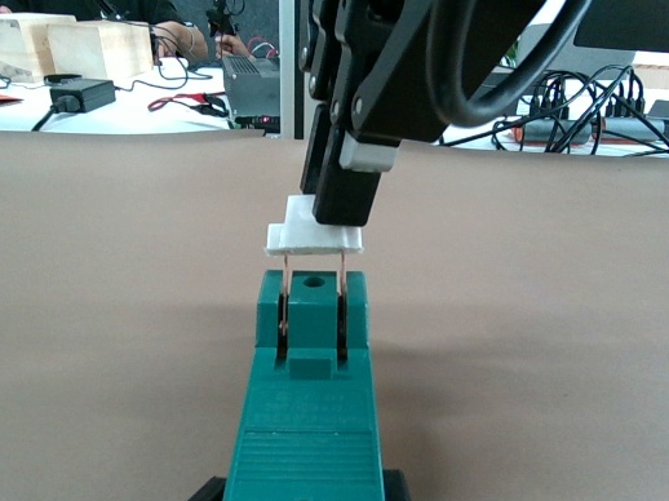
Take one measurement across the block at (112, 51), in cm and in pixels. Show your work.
True size ≈ 18.3 cm
Edges: (52, 51), (150, 51)
Apparent size = 150 − 52 = 98 px
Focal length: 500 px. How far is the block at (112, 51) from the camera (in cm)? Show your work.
Depth = focal length × true size / apparent size = 500 × 18.3 / 98 = 93.4 cm
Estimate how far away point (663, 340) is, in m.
0.250
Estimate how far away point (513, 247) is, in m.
0.341
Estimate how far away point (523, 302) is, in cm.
27.6
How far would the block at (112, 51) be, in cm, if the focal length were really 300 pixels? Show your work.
Depth = focal length × true size / apparent size = 300 × 18.3 / 98 = 56.0 cm
